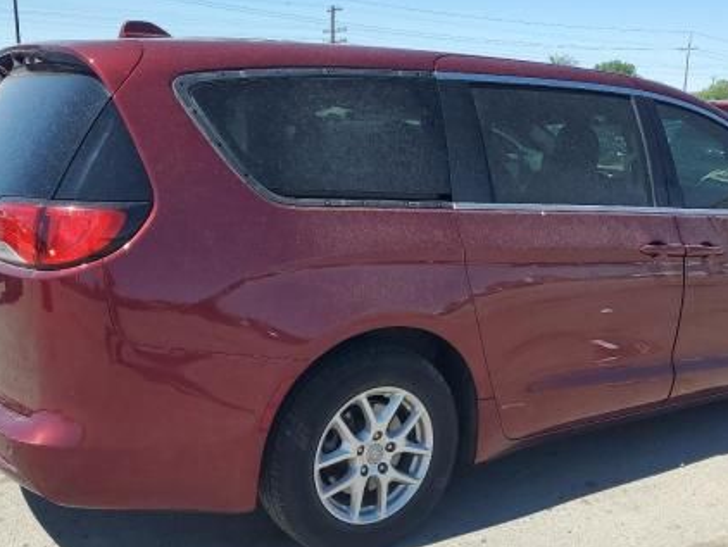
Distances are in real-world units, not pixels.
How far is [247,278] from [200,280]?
0.49ft

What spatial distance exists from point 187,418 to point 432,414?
0.93 metres

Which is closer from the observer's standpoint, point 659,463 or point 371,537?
point 371,537

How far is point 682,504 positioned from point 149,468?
2.30 m

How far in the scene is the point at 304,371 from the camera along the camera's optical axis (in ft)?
9.84

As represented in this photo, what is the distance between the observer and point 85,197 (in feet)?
9.06

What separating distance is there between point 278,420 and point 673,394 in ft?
6.78

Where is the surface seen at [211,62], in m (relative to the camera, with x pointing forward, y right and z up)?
(3.00, -0.51, 0.71)

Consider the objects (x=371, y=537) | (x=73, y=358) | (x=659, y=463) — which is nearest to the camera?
(x=73, y=358)

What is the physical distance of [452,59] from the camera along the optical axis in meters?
3.55

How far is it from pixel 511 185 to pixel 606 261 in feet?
1.86

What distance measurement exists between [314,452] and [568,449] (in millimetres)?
1801

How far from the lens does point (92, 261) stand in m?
2.71

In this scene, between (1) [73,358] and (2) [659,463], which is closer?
(1) [73,358]

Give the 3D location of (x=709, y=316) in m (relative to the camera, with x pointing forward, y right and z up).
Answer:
(4.12, 1.67, -0.21)

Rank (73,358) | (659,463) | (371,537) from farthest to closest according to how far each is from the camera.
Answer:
(659,463), (371,537), (73,358)

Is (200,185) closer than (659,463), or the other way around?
(200,185)

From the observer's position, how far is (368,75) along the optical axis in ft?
10.8

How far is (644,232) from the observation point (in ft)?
12.6

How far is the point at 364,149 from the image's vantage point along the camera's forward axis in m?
3.20

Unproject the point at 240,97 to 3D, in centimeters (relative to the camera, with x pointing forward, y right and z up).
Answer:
(300, -41, 59)

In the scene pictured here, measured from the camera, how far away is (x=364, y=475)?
3215 mm

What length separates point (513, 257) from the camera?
134 inches
